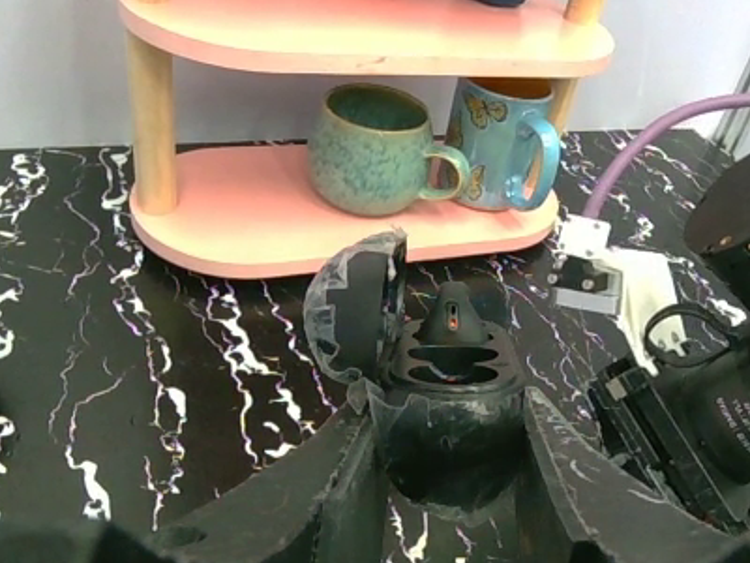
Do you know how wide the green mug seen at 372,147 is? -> 12.2 centimetres
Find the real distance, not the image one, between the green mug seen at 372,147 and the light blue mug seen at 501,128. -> 11.6 centimetres
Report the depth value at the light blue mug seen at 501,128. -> 62.5 centimetres
